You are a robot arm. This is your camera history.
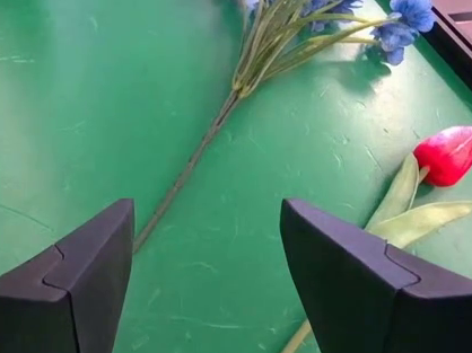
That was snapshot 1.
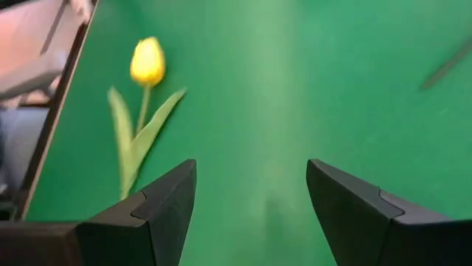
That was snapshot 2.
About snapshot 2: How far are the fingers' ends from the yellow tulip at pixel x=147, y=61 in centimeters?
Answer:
20.4
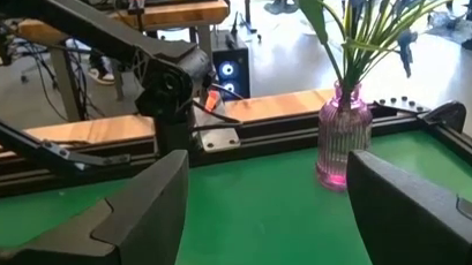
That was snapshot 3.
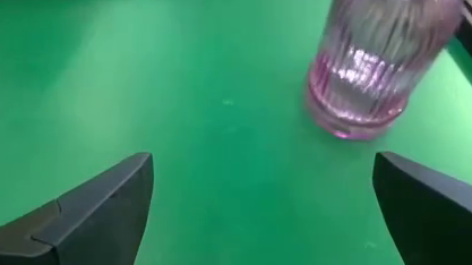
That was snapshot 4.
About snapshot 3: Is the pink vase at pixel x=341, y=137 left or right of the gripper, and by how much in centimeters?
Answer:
right by 10.2
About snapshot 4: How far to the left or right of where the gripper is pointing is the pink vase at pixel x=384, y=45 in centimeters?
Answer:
right by 5.8
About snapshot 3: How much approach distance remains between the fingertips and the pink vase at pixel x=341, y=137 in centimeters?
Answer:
29.3
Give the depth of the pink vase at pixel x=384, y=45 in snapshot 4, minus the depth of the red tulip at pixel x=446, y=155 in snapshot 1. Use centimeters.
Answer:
-5.3
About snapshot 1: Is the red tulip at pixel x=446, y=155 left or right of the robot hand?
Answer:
right
